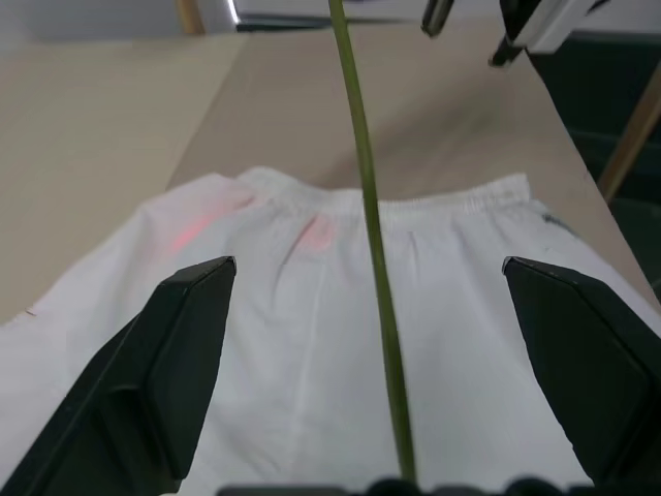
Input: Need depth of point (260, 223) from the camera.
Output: about 0.319 meters
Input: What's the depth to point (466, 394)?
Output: about 0.220 meters
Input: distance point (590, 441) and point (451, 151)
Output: about 0.340 meters
